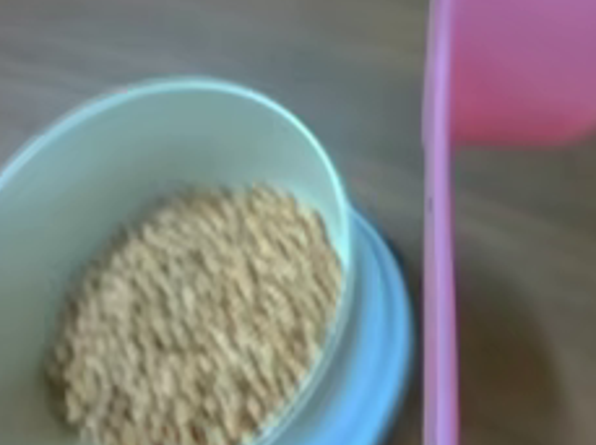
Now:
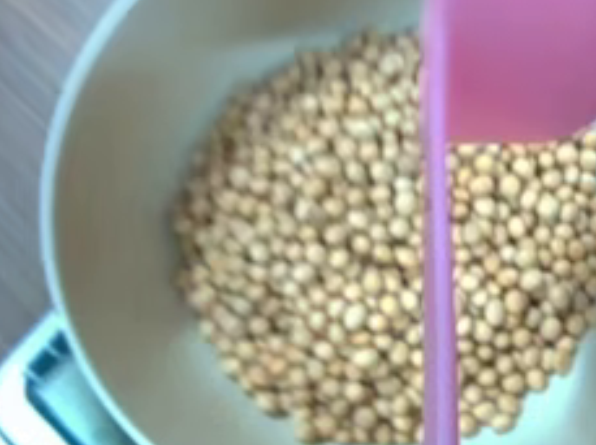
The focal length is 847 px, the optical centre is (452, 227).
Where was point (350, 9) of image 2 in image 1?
[130, 193]
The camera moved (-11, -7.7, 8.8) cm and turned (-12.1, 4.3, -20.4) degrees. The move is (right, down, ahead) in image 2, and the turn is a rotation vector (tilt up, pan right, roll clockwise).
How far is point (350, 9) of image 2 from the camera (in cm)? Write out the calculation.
Same point in image 1: (130, 193)
Lens distortion: small
With the camera's turn undone = (130, 193) rotated by (12.1, -4.3, 20.4) degrees = (107, -124)
Parallax in x = 107 − 350 = -243 px
Pixels from centre = 107 − 452 = -345 px
Depth = (focal length × move right − pixels from centre × move ahead) ÷ parallax = (847 × (-11) − (-345) × 8.8) ÷ (-243) = (-9317 − (-3036)) ÷ (-243) = -6281 ÷ (-243) = 25.8 cm
